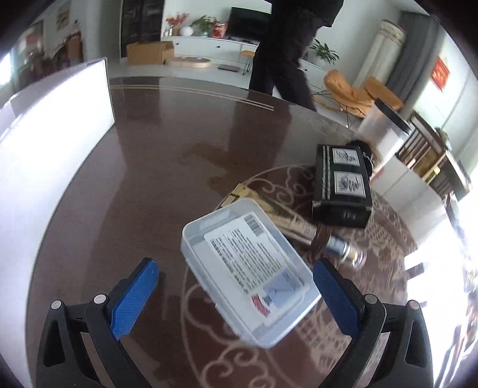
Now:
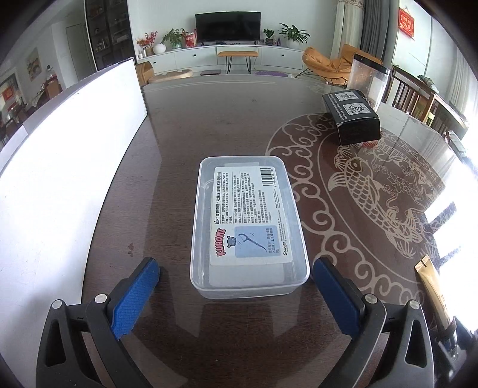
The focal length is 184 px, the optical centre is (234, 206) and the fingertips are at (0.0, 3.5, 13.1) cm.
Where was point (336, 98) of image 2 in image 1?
[332, 155]
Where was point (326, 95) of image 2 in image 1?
[322, 146]
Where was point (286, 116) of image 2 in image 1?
[266, 161]
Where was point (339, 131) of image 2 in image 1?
[313, 211]
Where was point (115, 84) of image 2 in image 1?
[87, 88]
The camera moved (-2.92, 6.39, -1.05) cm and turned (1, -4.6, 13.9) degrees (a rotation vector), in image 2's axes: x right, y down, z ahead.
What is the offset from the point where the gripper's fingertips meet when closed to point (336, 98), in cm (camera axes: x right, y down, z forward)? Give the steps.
Match in image 1: (332, 155)
Lens distortion: too large to triangulate
Depth ≈ 19.6 cm
Right of the camera ≈ 14.4 cm
Down from the camera ≈ -15.3 cm
From the fingertips = (right, down, depth) − fingertips = (14.4, -15.3, 19.6) − (0.0, 3.5, 13.1) = (14.4, -18.8, 6.5) cm
Would closing now pinch that exact spot? no
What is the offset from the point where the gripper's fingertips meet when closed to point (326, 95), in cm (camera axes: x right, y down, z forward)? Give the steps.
Match in image 1: (322, 146)
Lens distortion: too large to triangulate
Depth ≈ 21.5 cm
Right of the camera ≈ 13.9 cm
Down from the camera ≈ -16.9 cm
From the fingertips = (right, down, depth) − fingertips = (13.9, -16.9, 21.5) − (0.0, 3.5, 13.1) = (13.9, -20.4, 8.4) cm
Would closing now pinch that exact spot? no
